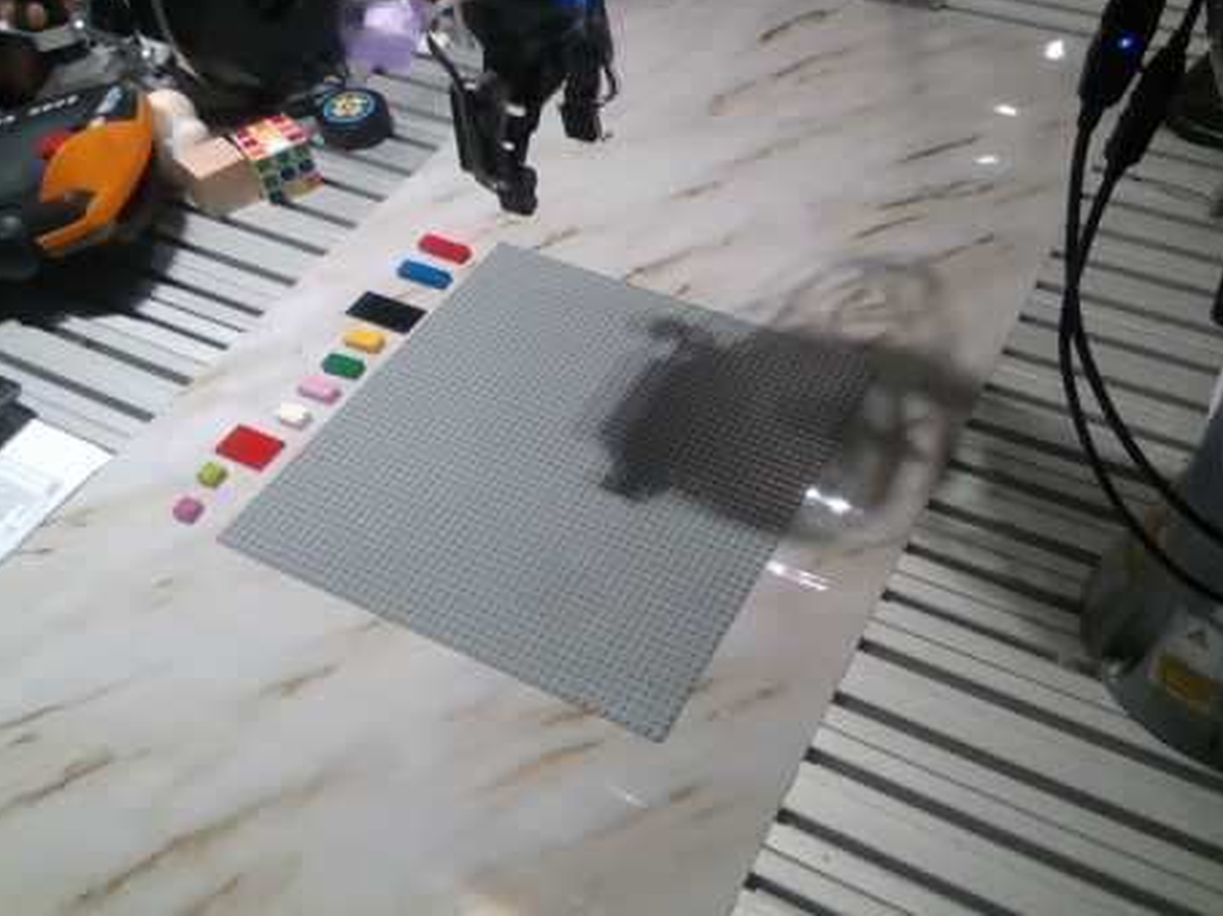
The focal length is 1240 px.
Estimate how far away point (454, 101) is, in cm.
72.1
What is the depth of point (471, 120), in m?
0.73
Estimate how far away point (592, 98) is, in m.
0.82
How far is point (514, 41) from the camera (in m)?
0.71
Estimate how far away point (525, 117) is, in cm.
75.1
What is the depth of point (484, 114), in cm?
71.7
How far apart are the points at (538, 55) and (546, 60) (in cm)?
0.7
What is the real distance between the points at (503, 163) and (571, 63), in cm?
8.2
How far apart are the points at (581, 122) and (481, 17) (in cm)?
14.4
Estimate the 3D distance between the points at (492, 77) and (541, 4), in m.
0.05
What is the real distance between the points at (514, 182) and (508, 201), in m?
0.01
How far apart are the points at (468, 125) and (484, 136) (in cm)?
1.2
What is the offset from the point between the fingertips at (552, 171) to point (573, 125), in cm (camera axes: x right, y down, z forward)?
1.2, -3.6, 2.2
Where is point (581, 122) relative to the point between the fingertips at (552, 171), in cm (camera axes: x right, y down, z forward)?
1.8, -3.7, 1.7
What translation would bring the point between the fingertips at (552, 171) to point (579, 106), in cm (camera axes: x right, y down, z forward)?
1.7, -4.5, 0.8
